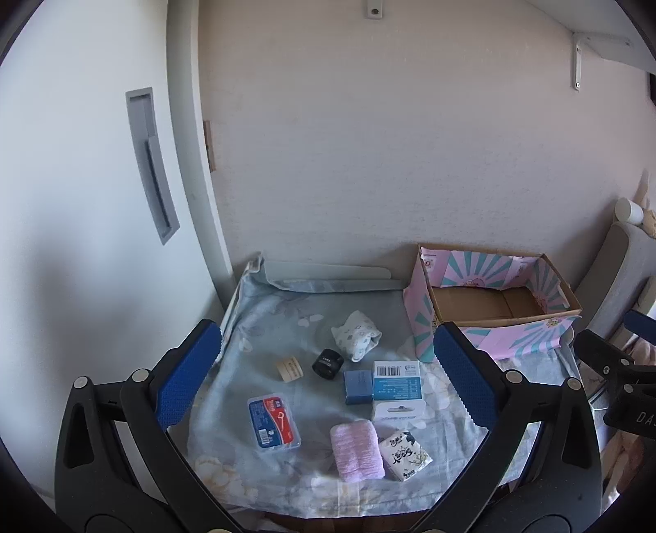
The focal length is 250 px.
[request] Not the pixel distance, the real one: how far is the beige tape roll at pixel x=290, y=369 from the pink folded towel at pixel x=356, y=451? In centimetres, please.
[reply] 16.5cm.
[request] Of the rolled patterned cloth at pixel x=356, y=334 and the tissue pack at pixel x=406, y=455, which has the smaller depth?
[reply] The tissue pack.
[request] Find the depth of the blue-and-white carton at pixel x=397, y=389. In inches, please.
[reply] 12.9in.
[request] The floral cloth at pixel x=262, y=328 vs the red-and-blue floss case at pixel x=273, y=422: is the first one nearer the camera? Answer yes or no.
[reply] No.
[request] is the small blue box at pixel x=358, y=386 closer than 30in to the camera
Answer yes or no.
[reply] Yes.
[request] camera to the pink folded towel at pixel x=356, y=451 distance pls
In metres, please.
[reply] 0.251m.
